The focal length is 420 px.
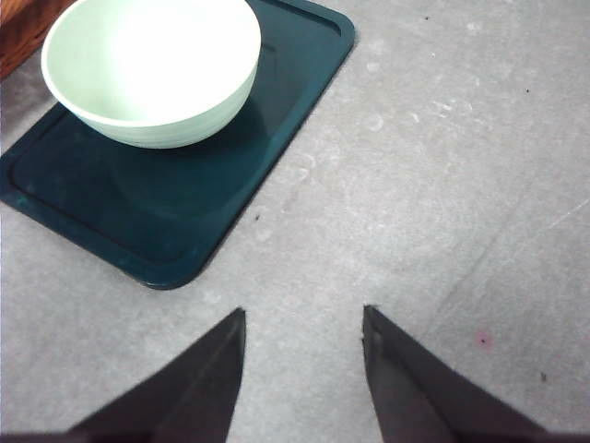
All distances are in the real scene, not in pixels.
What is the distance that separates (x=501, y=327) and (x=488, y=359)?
2.2 centimetres

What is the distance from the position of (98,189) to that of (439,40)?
294 millimetres

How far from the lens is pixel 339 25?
348mm

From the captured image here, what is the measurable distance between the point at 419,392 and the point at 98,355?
0.705 ft

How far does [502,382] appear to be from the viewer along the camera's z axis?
9.34 inches

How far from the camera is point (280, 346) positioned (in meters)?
0.24

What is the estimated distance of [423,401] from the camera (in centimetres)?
7.6

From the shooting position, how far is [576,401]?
0.23m

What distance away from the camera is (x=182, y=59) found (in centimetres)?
31.4

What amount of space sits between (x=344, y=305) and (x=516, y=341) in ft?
0.34

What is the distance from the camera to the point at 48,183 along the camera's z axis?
282mm

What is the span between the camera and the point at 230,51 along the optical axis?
295mm

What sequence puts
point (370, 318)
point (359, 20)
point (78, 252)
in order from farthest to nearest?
point (359, 20) → point (78, 252) → point (370, 318)

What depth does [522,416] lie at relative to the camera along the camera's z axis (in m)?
0.07

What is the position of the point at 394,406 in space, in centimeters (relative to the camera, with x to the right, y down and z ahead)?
(2.0, 4.1, 9.3)

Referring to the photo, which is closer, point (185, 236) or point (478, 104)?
point (185, 236)

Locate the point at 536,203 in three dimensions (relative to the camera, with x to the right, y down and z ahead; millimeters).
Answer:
(161, -12, 288)

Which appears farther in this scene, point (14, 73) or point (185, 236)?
point (14, 73)

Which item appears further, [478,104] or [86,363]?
[478,104]

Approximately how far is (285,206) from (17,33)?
0.789ft

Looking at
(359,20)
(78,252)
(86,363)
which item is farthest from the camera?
(359,20)

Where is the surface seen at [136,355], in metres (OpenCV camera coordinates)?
(-0.094, 0.077, 0.238)

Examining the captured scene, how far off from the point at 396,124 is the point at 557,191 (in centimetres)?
12.1
